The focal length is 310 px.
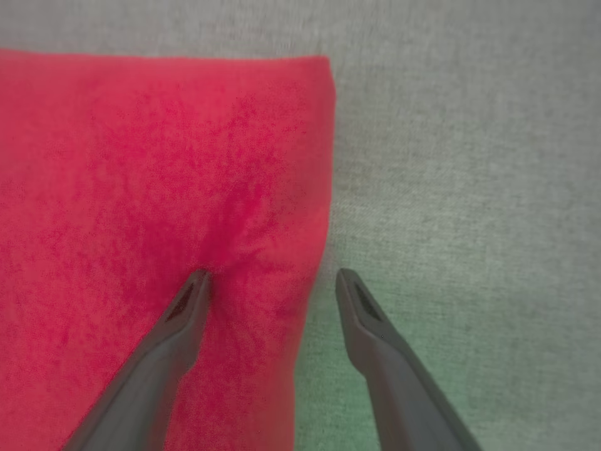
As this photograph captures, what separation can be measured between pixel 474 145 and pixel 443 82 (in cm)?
2.8

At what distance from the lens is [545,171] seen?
12.7 centimetres

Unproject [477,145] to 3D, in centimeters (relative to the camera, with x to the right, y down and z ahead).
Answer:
(6.9, -3.1, 12.8)

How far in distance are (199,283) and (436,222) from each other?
0.300ft

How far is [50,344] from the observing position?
0.336 feet

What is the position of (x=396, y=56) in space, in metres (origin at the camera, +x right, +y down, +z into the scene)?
(0.040, -0.070, 0.131)

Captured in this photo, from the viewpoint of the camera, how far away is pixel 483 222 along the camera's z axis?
12.4 cm

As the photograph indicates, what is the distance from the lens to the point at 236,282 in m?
0.107

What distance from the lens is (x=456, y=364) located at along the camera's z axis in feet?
0.396

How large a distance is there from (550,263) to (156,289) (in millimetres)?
147

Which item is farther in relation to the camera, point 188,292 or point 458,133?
point 458,133

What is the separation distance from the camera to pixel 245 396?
10.6 centimetres

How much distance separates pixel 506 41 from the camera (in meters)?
0.134

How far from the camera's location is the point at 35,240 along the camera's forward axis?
104mm

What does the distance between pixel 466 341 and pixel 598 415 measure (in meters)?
0.057

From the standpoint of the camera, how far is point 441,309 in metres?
0.122

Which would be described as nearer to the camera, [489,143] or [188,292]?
[188,292]

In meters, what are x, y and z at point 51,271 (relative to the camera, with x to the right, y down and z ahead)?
(-0.094, 0.017, 0.105)

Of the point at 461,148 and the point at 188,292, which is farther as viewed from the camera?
the point at 461,148

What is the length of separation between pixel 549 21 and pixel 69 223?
0.706 ft

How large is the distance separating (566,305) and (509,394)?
0.129 feet
